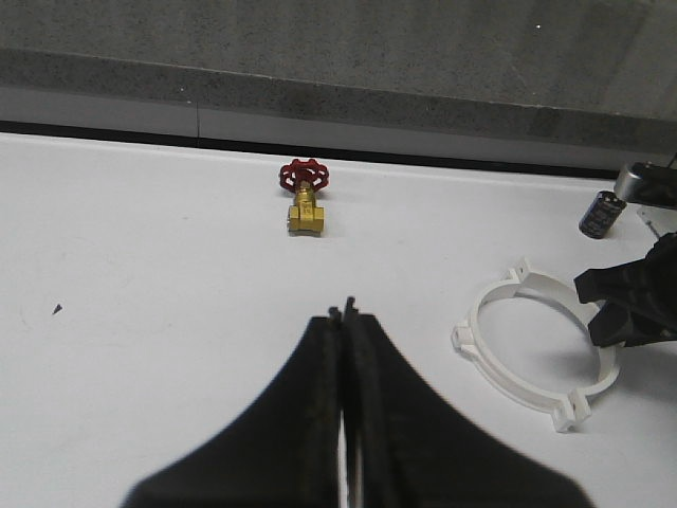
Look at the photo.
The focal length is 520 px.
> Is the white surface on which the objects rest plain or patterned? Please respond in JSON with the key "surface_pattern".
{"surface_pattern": "plain"}
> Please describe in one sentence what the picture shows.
The picture shows a white surface bearing a brass valve with a red handle, a white ring with protruding tabs and a small dark cylinder, with black gripper parts visible at the right and a blurred dark object in the foreground.
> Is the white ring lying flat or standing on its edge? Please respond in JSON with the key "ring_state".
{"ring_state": "lying flat"}
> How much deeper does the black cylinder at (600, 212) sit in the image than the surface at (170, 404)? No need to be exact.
It's 8 in deeper.
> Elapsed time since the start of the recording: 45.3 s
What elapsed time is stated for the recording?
45.3 s
